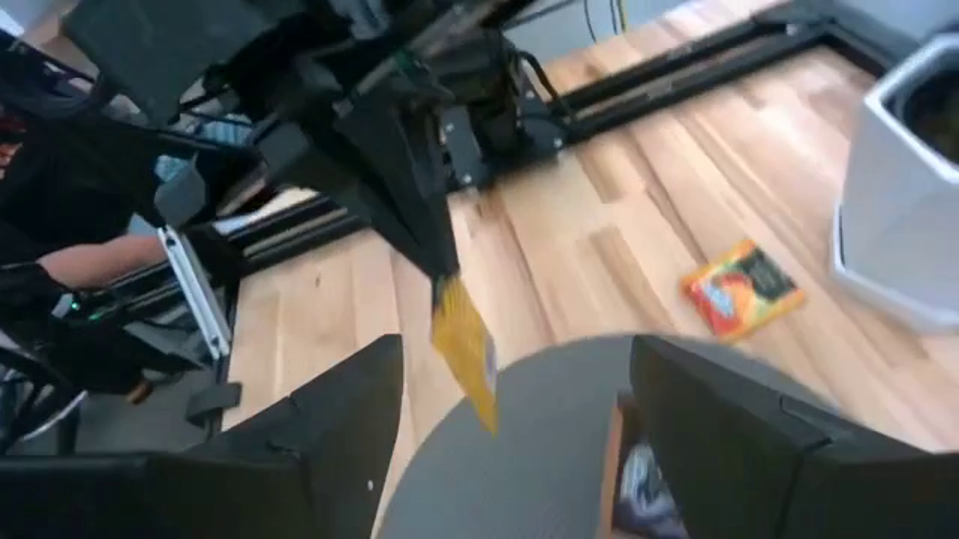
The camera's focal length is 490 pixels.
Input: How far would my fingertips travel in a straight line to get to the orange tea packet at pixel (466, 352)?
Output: 7.9 cm.
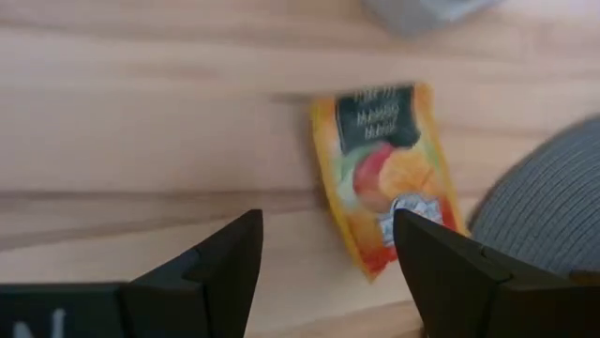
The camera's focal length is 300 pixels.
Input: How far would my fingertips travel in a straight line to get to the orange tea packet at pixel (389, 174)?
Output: 4.3 cm.
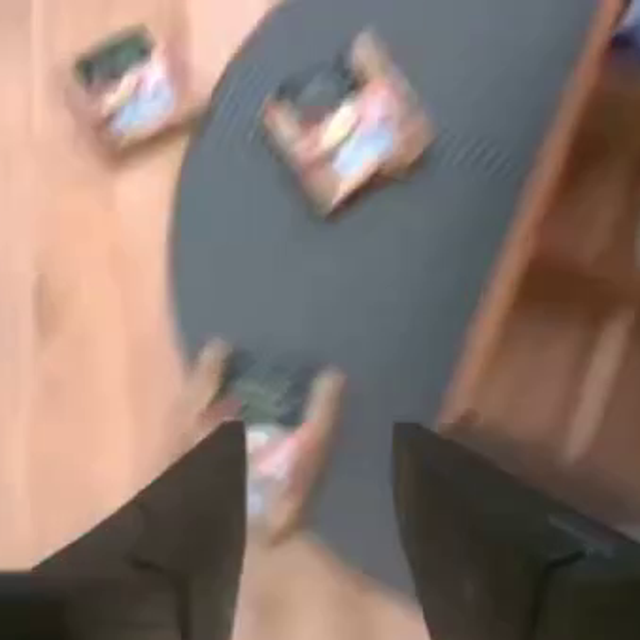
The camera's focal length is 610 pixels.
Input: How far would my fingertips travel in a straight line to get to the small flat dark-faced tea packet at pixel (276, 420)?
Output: 15.7 cm.
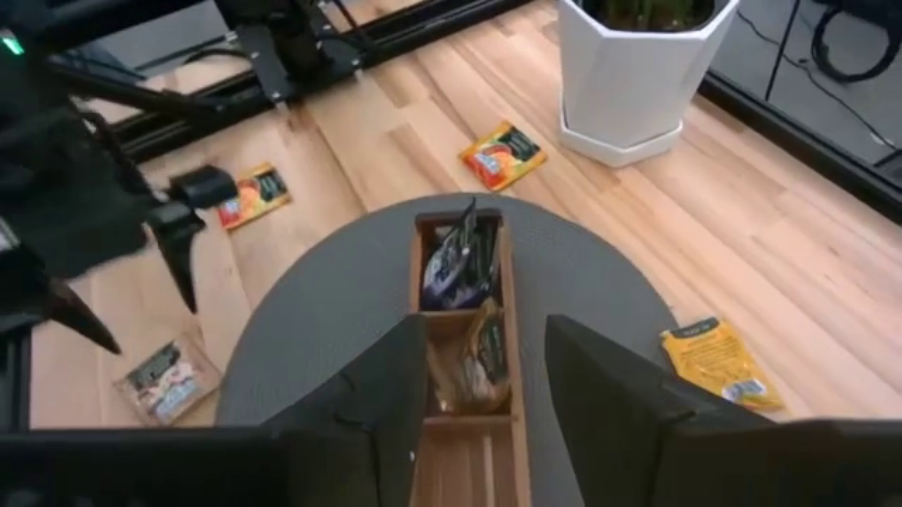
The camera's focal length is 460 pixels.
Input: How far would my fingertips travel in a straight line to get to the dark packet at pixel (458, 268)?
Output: 21.9 cm.
